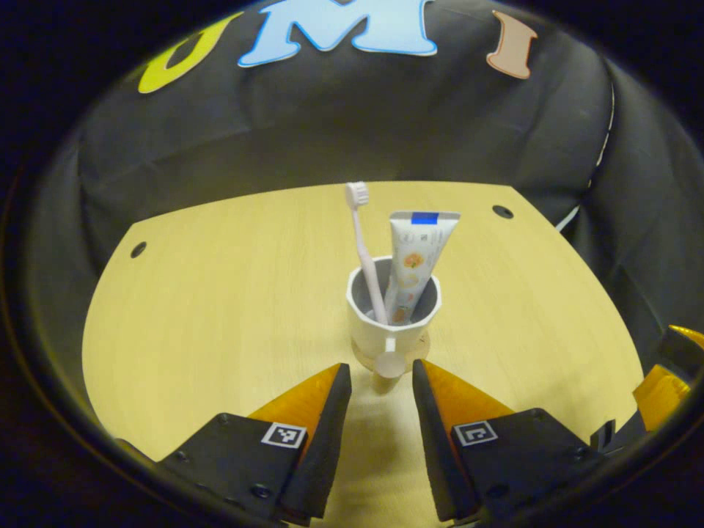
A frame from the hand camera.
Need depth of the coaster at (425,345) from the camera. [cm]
It's 26 cm away.
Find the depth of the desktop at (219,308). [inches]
The depth is 12 in.
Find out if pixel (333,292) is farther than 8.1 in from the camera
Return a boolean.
True
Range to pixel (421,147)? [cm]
Around 45 cm.
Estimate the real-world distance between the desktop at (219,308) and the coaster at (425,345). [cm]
They're about 29 cm apart.
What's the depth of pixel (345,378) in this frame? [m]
Its depth is about 0.13 m.
